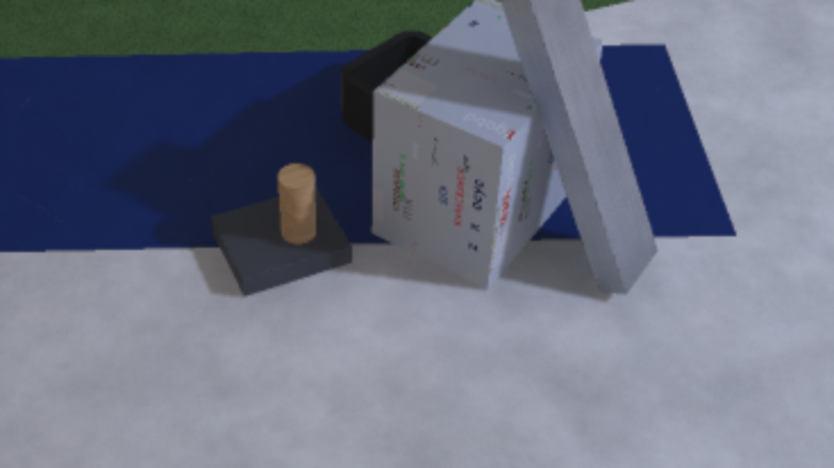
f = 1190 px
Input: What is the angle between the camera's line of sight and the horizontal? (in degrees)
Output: 45
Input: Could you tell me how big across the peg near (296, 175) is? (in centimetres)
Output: 2
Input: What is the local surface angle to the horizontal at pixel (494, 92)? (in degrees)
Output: 0
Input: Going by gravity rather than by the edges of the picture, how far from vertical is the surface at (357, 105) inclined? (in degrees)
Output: 1
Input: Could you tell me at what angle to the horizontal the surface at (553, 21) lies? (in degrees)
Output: 64
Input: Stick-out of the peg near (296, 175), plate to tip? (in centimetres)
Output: 5
